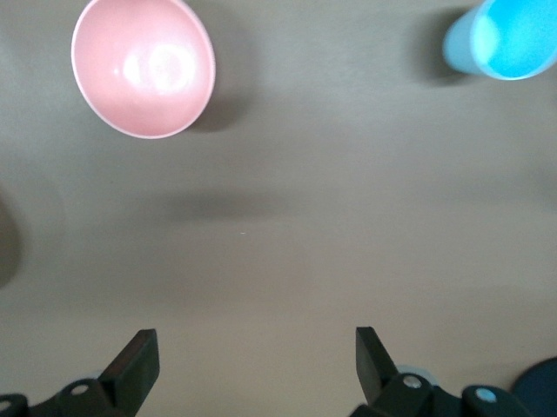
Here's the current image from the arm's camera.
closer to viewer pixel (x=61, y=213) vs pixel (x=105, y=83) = pixel (x=105, y=83)
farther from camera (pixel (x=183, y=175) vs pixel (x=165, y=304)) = pixel (x=165, y=304)
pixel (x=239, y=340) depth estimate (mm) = 490
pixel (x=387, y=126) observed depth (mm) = 383
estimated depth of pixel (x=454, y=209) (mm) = 413
